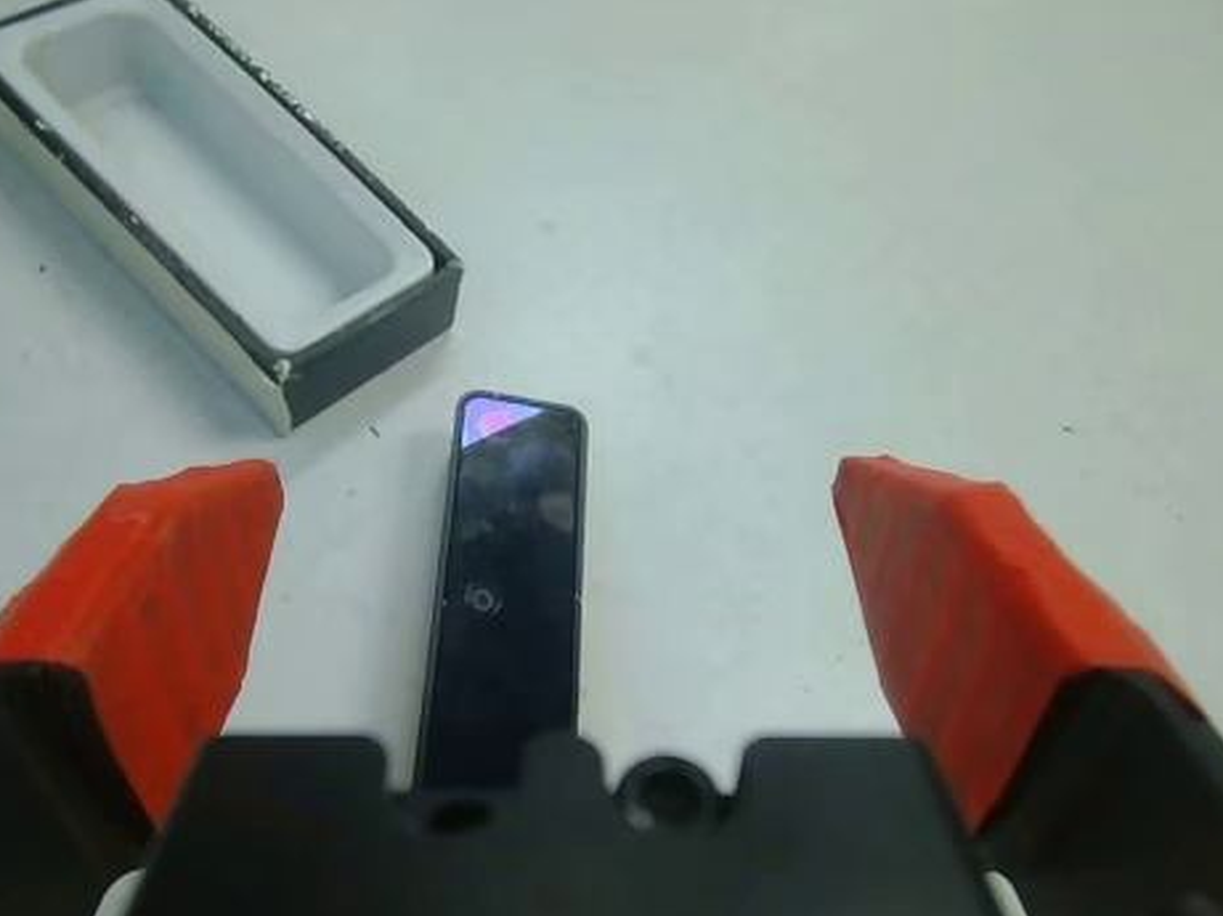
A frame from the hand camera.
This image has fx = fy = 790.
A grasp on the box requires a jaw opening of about 5.1 centimetres.
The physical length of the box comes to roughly 10.5 centimetres.
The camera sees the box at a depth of 15.2 centimetres.
